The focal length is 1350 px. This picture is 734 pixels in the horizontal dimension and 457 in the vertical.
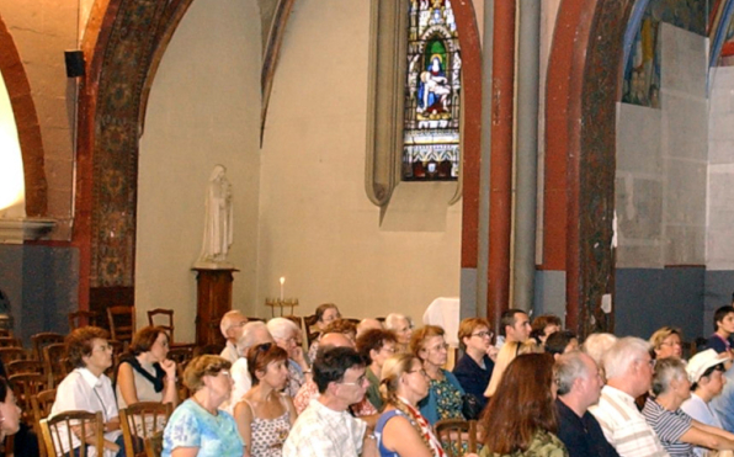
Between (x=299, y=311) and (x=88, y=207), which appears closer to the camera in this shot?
(x=88, y=207)

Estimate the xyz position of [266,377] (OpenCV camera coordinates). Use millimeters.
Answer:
(-472, 705, 6475)

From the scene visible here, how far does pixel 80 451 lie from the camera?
23.6ft

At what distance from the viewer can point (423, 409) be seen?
754cm

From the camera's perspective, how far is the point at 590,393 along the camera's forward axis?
499cm

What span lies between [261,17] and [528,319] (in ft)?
27.4

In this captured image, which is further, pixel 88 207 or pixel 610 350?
pixel 88 207

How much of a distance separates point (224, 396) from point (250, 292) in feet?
35.5

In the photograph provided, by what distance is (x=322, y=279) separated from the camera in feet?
54.0

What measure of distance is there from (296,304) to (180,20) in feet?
11.9

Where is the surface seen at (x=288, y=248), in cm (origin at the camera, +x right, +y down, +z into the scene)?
(-96, 24, 1680)

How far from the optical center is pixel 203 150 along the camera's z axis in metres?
16.3

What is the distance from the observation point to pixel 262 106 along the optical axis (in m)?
17.0

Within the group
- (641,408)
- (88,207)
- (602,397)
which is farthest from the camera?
(88,207)

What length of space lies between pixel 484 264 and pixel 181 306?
6576 millimetres

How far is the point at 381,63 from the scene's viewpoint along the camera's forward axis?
52.9 feet

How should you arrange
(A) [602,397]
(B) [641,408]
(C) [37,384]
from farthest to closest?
(C) [37,384] > (B) [641,408] > (A) [602,397]

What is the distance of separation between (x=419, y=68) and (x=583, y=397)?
37.5ft

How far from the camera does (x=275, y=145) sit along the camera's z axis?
16988mm

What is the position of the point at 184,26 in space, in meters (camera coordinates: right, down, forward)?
(-2.15, -2.39, 16.03)

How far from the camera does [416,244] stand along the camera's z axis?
616 inches

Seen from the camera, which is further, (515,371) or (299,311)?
(299,311)

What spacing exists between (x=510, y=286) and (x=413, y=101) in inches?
252
